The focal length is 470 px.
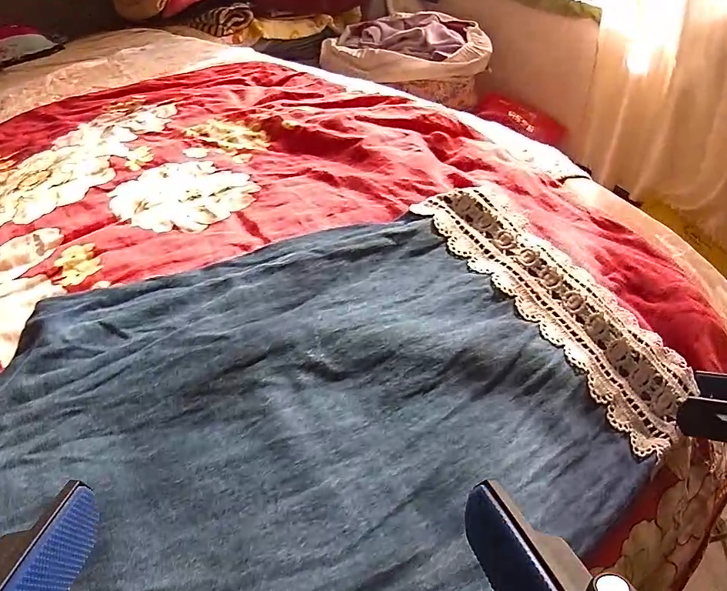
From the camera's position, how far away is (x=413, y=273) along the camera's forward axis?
256 mm

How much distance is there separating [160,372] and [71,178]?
0.257 m

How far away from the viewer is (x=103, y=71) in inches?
30.59

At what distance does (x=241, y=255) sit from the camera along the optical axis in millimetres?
274

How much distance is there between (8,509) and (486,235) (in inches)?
11.32

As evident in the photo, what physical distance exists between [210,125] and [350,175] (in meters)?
0.178

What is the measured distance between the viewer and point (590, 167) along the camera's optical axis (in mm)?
1430

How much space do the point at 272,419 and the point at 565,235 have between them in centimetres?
26.7

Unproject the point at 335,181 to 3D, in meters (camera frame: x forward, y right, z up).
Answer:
(0.352, -0.019, 0.086)

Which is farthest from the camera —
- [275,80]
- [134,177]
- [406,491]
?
[275,80]

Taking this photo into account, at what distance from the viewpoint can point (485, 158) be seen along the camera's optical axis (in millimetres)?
402

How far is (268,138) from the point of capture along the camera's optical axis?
1.385ft

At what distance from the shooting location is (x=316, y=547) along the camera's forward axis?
145 mm

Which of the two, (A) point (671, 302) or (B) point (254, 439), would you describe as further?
(A) point (671, 302)

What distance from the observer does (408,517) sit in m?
0.158

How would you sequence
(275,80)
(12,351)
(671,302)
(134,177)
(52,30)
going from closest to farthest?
(12,351) < (671,302) < (134,177) < (275,80) < (52,30)

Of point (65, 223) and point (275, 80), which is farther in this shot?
point (275, 80)

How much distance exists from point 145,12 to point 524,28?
1.354 meters

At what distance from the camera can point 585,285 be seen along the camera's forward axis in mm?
258

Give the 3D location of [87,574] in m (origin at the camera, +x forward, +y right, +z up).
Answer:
(0.120, -0.091, -0.094)

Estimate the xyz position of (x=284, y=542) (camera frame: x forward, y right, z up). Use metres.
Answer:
(0.144, -0.025, -0.084)

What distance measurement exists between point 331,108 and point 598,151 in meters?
1.228

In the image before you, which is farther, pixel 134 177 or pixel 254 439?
pixel 134 177
